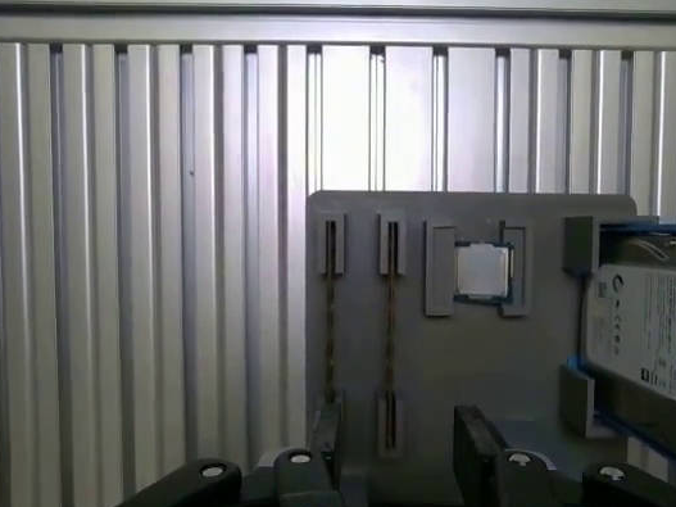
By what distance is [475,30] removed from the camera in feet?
1.025

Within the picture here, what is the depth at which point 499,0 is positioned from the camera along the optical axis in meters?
0.309

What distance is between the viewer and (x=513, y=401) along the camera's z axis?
1.023ft

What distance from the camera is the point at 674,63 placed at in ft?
1.015

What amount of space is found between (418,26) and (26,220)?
0.897 feet

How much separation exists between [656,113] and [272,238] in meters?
0.256

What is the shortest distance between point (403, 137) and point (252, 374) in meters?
0.177

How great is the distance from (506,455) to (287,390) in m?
0.229

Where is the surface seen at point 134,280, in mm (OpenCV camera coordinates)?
(-128, 17, 324)

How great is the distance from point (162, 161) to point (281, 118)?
0.259ft

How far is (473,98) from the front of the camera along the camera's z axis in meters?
0.314

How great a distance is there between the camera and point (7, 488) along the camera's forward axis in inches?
13.14

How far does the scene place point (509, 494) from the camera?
92 mm

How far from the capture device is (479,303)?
310 millimetres

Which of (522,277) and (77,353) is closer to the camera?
(522,277)

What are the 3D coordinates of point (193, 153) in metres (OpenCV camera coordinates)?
(-0.090, -0.062, 0.322)

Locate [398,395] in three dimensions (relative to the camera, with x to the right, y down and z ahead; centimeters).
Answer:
(3.7, 8.8, 30.9)

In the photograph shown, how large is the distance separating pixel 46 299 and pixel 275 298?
0.474ft

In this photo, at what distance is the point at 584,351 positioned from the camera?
0.978 ft

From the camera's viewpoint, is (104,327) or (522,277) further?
(104,327)
